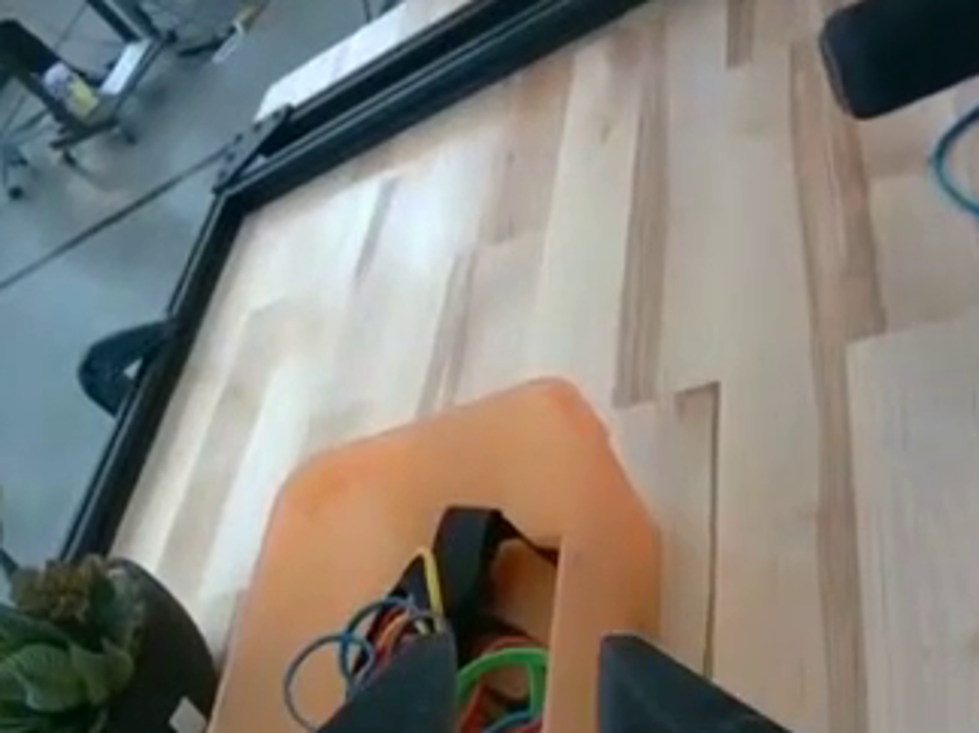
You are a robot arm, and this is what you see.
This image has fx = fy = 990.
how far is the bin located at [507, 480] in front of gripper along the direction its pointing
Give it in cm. 21.9 cm
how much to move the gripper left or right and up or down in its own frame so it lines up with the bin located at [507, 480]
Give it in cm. right by 1.2 cm and down by 5.0 cm
